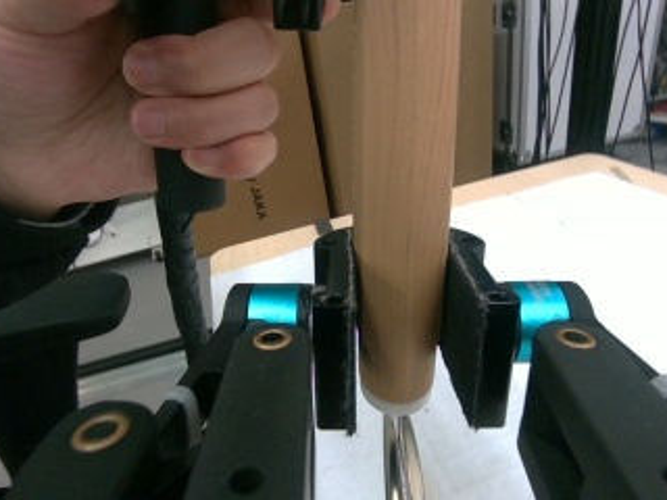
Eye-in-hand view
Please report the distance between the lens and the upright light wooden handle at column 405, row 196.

~8 cm

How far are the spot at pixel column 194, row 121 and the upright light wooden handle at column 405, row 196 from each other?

~11 cm

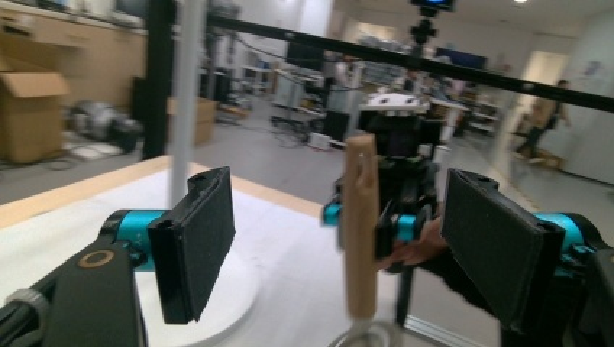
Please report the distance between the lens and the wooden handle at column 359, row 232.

~19 cm

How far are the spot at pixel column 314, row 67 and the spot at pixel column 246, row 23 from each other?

~272 cm

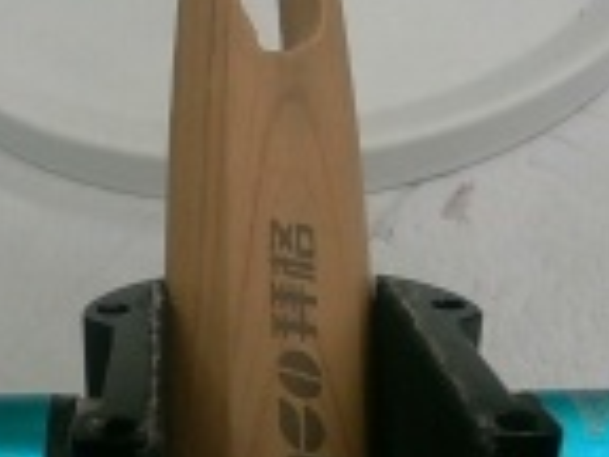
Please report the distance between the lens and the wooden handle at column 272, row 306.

~9 cm

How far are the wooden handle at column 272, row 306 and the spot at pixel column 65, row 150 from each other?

~12 cm

